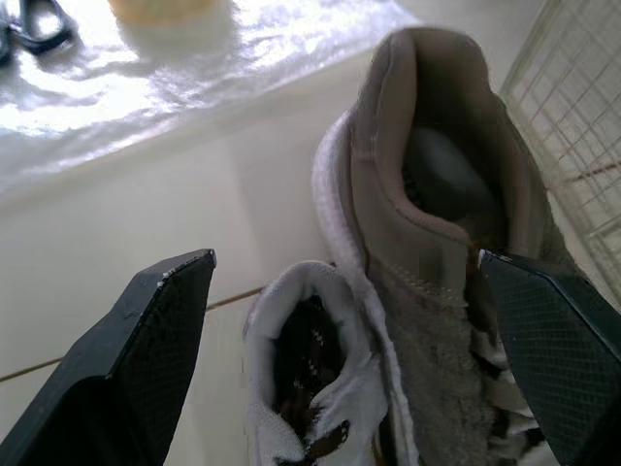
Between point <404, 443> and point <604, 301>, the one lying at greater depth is point <404, 443>.
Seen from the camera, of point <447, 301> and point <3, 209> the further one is point <3, 209>.
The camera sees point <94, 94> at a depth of 0.222 m.
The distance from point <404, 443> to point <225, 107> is 0.188 m.
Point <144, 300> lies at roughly 0.068 m from the camera.
